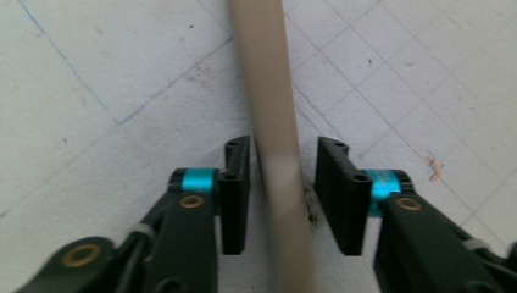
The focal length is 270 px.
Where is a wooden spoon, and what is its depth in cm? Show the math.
Pixel: (274, 141)
Endpoints: (256, 148), (298, 143)
Size in pixels = sqrt((298 - 256)^2 + (148 - 143)^2) = 42 px
True size ≈ 1.5 cm
Distance from the camera = focal length * true size / size in pixels = 270 * 1.5 / 42 = 9.6 cm
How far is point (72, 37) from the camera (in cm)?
12.0
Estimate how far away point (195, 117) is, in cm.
11.4
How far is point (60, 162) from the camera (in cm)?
11.0
